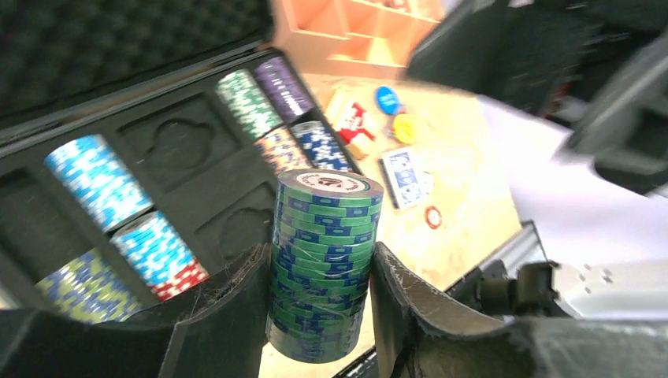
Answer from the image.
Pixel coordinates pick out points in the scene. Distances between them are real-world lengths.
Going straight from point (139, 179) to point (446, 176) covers 20.3in.
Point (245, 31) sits 15.0in from the camera.
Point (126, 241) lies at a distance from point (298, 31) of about 10.9in.
